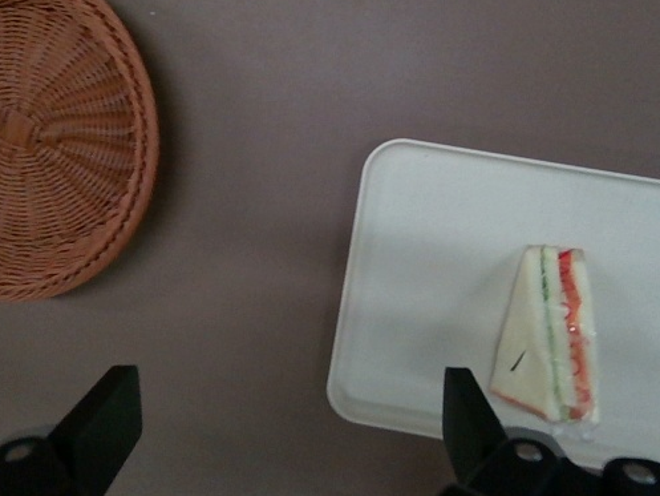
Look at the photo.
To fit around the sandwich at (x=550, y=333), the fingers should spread 0.08 m.
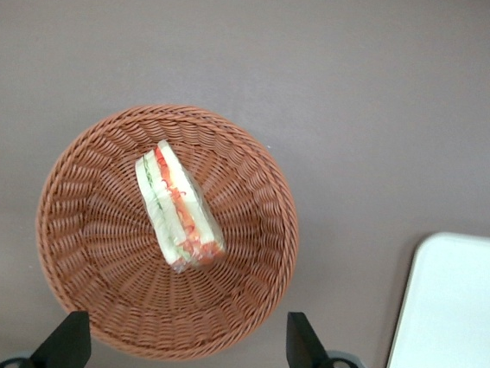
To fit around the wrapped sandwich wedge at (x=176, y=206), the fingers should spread 0.06 m.
